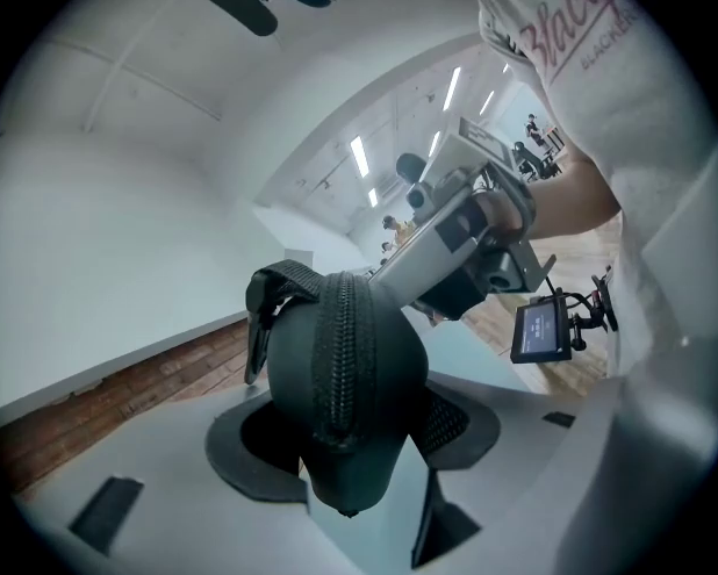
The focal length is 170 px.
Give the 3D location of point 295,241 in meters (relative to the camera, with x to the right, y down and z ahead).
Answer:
(-0.437, -0.322, 1.148)

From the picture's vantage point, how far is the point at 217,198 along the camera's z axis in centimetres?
104.5

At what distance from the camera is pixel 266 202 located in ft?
3.757

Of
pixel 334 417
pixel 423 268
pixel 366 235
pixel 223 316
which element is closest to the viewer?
pixel 334 417

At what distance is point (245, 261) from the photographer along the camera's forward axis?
918 mm

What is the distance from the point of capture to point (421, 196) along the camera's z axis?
15.0cm

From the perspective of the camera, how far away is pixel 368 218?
3.955 metres

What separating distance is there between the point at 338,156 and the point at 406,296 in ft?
8.868

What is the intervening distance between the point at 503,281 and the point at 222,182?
1727mm

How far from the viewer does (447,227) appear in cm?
9.5

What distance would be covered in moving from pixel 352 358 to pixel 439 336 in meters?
0.762

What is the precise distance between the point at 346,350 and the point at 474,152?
0.150 m

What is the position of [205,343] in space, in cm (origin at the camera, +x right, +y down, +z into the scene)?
(-60.1, 22.1, 53.6)

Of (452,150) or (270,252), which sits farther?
(270,252)

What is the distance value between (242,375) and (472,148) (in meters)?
0.868

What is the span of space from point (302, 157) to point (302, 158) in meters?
0.011

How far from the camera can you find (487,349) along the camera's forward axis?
1.586 feet

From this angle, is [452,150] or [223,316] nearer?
[452,150]

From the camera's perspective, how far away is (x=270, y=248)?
948 millimetres

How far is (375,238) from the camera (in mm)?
3996

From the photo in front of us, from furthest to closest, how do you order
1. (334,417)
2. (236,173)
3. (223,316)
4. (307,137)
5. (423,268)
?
(236,173) → (307,137) → (223,316) → (423,268) → (334,417)

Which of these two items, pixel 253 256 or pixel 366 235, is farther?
pixel 366 235

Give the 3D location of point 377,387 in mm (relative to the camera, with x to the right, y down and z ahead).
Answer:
(8, 44, 70)
